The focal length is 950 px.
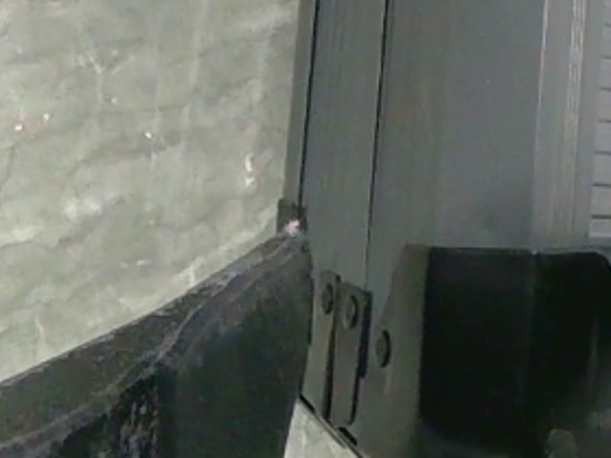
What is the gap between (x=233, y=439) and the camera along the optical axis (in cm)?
11.6

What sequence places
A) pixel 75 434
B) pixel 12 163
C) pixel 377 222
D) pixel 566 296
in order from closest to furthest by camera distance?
pixel 75 434, pixel 566 296, pixel 377 222, pixel 12 163

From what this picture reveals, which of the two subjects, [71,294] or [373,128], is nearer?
[373,128]

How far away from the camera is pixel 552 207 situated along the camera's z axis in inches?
5.42

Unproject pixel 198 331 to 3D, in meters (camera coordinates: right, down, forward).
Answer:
(-0.011, 0.011, 0.106)

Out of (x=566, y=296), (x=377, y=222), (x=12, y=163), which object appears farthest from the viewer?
(x=12, y=163)

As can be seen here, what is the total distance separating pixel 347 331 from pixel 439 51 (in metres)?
0.06

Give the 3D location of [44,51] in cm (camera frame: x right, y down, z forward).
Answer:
(-5.2, -3.7, 20.8)

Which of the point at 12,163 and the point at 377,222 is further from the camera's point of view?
the point at 12,163

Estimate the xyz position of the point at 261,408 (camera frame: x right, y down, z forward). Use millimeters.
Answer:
(-5, 23, 126)

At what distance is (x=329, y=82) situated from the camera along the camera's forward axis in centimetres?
18.9

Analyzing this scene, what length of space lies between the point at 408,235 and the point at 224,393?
0.05m

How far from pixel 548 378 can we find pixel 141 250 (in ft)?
0.36

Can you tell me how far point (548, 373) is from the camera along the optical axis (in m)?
0.14

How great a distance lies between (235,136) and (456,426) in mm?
103

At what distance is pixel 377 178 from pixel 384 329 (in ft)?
0.08

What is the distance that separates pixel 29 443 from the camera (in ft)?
0.26

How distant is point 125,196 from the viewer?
217mm

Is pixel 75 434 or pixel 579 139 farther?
pixel 579 139

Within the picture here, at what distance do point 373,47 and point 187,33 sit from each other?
0.209 ft

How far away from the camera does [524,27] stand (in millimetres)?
137

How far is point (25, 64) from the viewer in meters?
0.21

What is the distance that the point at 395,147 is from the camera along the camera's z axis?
155mm
